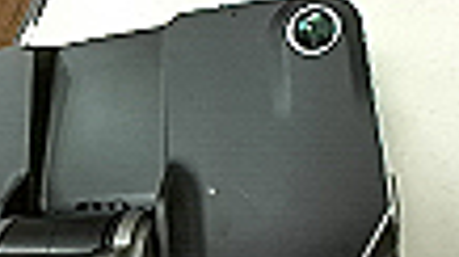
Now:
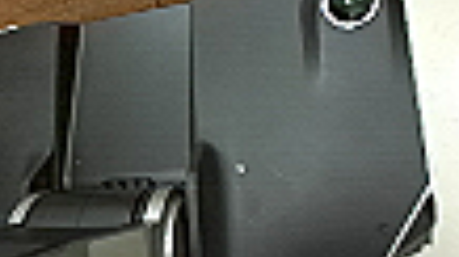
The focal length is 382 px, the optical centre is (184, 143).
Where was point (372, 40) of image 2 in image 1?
[333, 65]
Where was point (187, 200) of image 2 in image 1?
[157, 224]
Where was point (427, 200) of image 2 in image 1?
[388, 222]
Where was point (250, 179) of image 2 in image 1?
[220, 200]
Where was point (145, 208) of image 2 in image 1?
[115, 232]
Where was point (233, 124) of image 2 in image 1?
[203, 147]
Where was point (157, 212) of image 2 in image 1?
[127, 236]
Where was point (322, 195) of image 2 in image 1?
[288, 216]
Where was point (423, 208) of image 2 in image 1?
[385, 230]
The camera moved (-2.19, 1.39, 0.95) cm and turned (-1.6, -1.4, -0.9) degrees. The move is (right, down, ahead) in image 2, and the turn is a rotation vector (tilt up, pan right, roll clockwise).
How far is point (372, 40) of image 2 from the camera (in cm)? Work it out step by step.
Same point in image 1: (333, 65)
Lens distortion: small
With the camera's turn undone = (333, 65) rotated by (1.6, 1.4, 0.9) degrees = (346, 55)
Shift in x = 346 - 372 = -26 px
Pixels from centre = 346 - 184 = 162 px
Depth = (focal length * move right - pixels from centre * move ahead) / shift = (382 * (-2.19) - 162 * 0.95) / (-26) = (-836.58 - 153.9) / (-26) = -990.48 / (-26) = 38.1 cm
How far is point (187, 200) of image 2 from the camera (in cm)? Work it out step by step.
Same point in image 1: (157, 224)
Lens distortion: small
With the camera's turn undone = (157, 224) rotated by (1.6, 1.4, 0.9) degrees = (165, 212)
Shift in x = 165 - 187 = -22 px
Pixels from centre = 165 - 184 = -19 px
Depth = (focal length * move right - pixels from centre * move ahead) / shift = (382 * (-2.19) - (-19) * 0.95) / (-22) = (-836.58 - (-18.05)) / (-22) = -818.53 / (-22) = 37.2 cm
